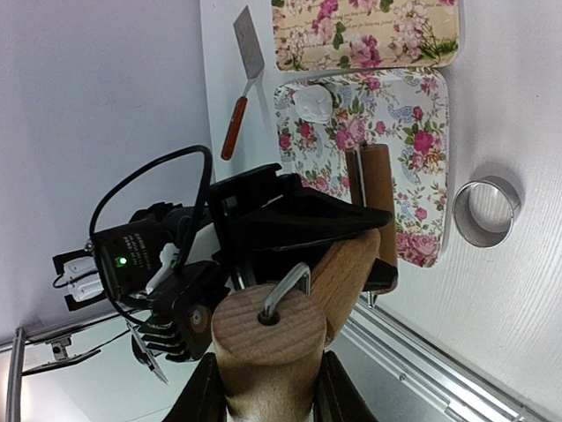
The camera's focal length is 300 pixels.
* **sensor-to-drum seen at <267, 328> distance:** 7.5 centimetres
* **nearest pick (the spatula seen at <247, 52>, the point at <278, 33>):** the point at <278, 33>
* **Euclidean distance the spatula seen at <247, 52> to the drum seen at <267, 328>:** 56.4 centimetres
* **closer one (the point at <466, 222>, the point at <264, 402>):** the point at <264, 402>
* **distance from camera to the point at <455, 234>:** 28.3 centimetres
